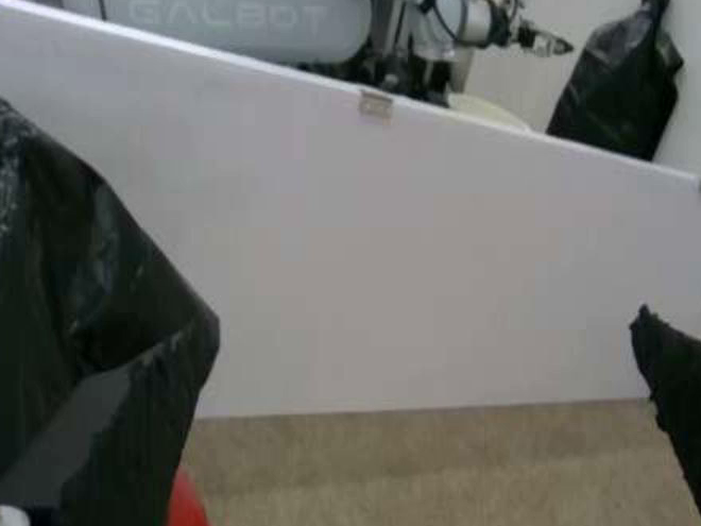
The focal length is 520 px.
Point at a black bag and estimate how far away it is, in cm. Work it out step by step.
Location: (617, 102)
Endpoints: (584, 49), (675, 86)
Apparent size = √((675 - 584)² + (86 - 49)²) = 98 px
Physical size ≈ 24.3 cm
Distance = focal length × physical size / apparent size = 520 × 24.3 / 98 = 128.9 cm
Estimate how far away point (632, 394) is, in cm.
113.9
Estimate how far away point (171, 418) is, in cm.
10.1
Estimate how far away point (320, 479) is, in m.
0.736
